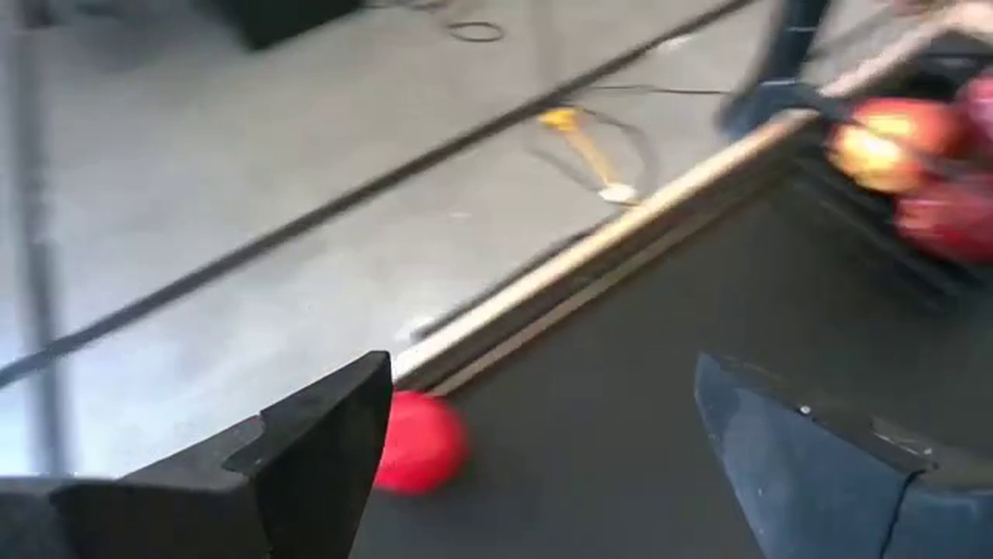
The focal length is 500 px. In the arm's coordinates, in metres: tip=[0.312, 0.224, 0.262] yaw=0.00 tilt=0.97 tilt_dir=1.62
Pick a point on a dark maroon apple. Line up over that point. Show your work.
Dark maroon apple: pixel (947, 210)
Where the gripper would land: (545, 548)
Offset right in the picture ≈ 0.311 m
Offset up in the picture ≈ 0.215 m
Picture right, in the arm's axes = (cos(yaw), sin(yaw)) = (cos(0.00), sin(0.00)) = (1.000, 0.000)
Picture up, in the arm's axes = (-sin(yaw), cos(yaw)) = (0.000, 1.000)
Move = offset right × picture right + offset up × picture up = 0.311 × (1.000, 0.000) + 0.215 × (0.000, 1.000) = (0.311, 0.215) m
Target = tip + move = (0.312, 0.224) + (0.311, 0.215) = (0.623, 0.439) m
Length of the move = √(0.311² + 0.215²) = 0.378 m
Lined up already (within 0.02 m)? 0.378 ≥ 0.02, so no
